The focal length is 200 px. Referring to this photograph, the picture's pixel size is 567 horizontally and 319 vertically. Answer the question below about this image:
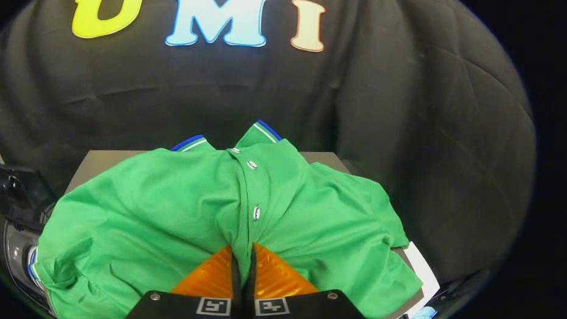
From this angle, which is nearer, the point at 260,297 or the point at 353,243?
the point at 260,297

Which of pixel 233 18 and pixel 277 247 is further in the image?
pixel 233 18

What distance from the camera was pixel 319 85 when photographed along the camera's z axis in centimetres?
80.8

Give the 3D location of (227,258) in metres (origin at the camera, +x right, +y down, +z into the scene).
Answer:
(-0.034, 0.075, 0.112)

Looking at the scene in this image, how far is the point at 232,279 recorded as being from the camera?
0.09 metres

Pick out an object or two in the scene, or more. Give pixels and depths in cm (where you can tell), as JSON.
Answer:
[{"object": "dark lid-like panel", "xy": [10, 189]}, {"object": "green shirt", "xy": [140, 222], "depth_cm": 12.4}]

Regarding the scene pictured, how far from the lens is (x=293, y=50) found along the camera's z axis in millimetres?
664

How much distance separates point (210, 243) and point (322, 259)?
0.09 metres

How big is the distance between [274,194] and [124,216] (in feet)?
0.45

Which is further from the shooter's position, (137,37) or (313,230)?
(137,37)

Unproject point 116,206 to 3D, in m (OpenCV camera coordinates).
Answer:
(-0.143, 0.048, 0.123)

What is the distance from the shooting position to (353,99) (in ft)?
2.59

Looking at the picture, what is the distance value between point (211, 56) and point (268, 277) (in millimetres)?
719

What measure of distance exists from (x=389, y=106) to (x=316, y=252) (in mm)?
761

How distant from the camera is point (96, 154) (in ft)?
0.60

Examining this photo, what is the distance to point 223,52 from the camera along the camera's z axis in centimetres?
57.7

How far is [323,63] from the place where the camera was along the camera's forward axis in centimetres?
74.4

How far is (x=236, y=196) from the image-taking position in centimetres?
16.2
